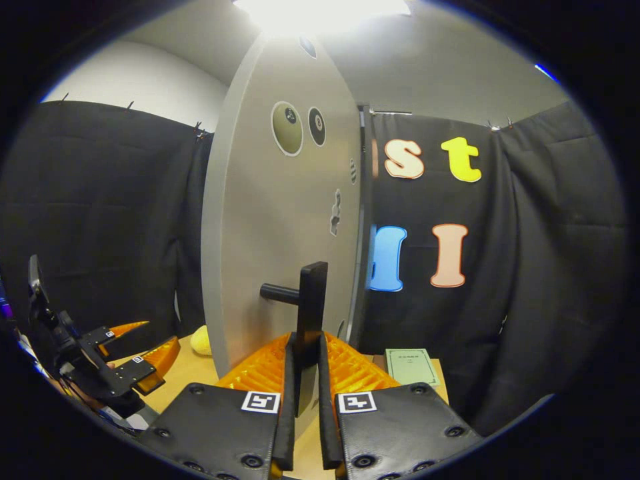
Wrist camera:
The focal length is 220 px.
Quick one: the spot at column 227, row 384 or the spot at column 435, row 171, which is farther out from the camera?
the spot at column 435, row 171
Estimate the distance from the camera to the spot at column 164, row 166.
about 28.5 inches
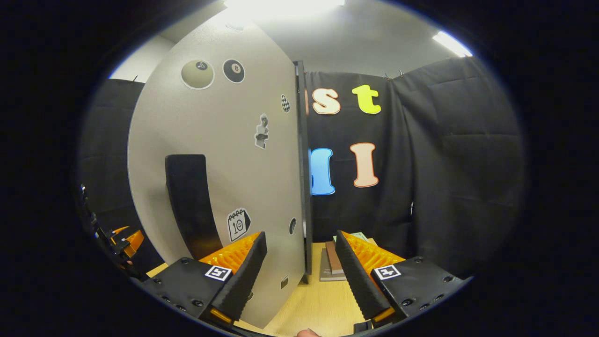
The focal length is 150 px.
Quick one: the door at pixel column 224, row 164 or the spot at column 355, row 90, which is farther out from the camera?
the spot at column 355, row 90
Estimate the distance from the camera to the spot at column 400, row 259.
about 2.9 inches
